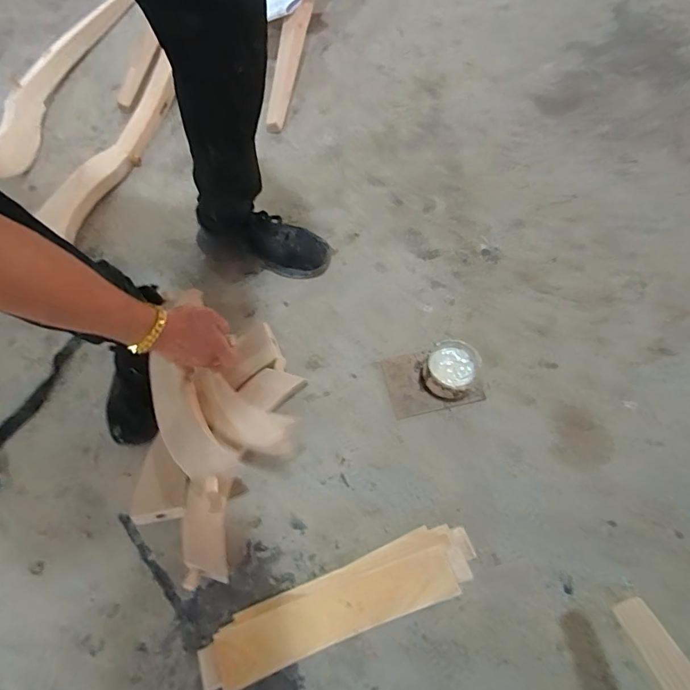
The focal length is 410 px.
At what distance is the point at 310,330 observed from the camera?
71.5cm

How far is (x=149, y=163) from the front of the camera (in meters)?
0.938

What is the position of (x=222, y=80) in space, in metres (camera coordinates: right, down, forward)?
(-0.138, -0.297, 0.463)

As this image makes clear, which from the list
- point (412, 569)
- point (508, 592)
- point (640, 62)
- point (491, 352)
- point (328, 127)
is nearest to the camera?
point (412, 569)

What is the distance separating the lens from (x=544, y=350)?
0.678 metres

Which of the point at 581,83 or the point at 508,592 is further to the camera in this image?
the point at 581,83

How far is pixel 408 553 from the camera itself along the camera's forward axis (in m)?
0.501

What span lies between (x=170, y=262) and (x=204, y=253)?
70 millimetres

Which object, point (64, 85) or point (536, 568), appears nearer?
point (536, 568)

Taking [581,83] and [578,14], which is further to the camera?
[578,14]

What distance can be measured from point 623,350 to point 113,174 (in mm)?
1050

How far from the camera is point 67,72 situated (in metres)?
1.058

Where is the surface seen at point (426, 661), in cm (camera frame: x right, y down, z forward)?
(10.2, 39.4, 51.2)

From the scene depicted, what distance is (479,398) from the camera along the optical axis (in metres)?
0.644

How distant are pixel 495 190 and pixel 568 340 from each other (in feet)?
1.150

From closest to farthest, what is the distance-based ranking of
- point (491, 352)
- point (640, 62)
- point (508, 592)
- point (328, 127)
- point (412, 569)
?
1. point (412, 569)
2. point (508, 592)
3. point (491, 352)
4. point (328, 127)
5. point (640, 62)

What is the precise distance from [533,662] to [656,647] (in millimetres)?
170

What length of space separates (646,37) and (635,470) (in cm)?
127.3

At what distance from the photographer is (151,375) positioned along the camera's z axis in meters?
0.604

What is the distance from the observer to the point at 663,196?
0.816 metres

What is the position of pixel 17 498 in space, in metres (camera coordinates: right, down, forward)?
(-0.495, 0.233, 0.622)

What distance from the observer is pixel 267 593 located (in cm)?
55.4

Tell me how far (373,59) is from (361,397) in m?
0.934
